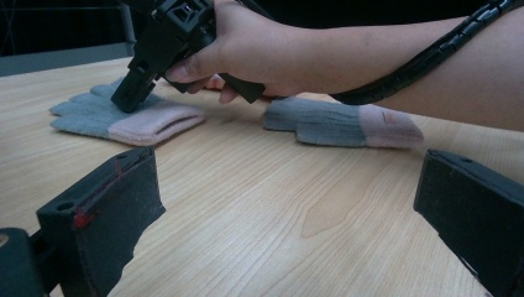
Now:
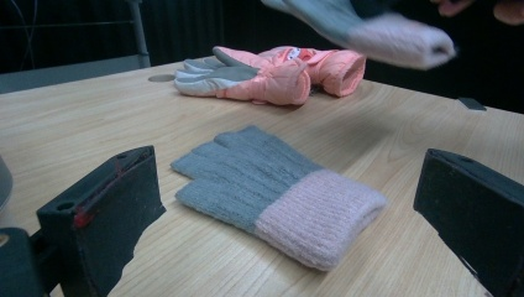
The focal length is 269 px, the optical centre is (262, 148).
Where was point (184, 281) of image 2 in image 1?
[171, 276]
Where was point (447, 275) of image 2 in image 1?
[433, 268]
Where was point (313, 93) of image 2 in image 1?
hidden
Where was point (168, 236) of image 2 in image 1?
[155, 230]
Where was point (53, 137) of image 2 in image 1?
[34, 127]
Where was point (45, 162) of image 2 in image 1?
[25, 153]
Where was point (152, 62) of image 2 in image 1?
hidden
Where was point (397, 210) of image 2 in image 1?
[386, 204]
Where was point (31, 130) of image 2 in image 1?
[10, 119]
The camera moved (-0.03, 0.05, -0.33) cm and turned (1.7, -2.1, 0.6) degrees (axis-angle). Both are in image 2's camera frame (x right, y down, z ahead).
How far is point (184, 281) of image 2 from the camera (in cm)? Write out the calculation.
Match in image 1: (171, 276)
Lens distortion: small
Corrected for the turn = (171, 276) rotated by (-1.7, 2.1, -0.6) degrees = (182, 285)
Parallax in y = 285 - 281 = 4 px, too small to triangulate
Depth ≈ 14.2 cm
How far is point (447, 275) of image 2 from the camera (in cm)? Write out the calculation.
Match in image 1: (433, 268)
Lens distortion: small
Corrected for the turn = (433, 268) rotated by (-1.7, 2.1, -0.6) degrees = (451, 279)
Parallax in x = 451 - 447 = 4 px, too small to triangulate
Depth ≈ 14.8 cm
